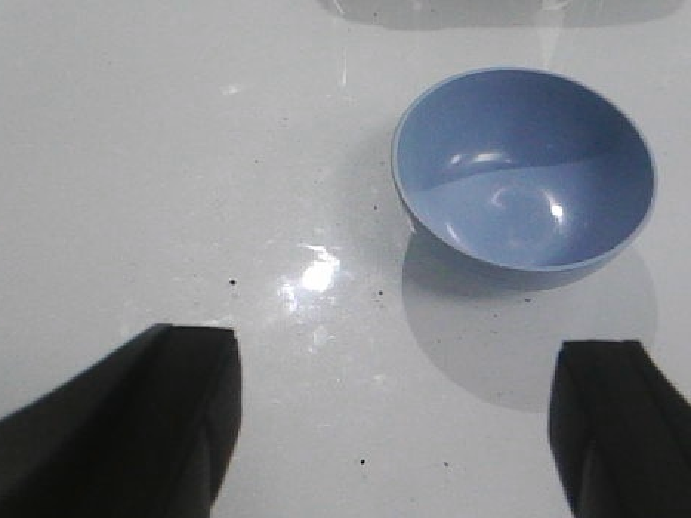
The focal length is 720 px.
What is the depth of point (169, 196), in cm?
41.6
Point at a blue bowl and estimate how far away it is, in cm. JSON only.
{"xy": [520, 167], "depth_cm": 43.2}
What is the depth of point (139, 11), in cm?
50.8
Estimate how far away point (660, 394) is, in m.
0.097
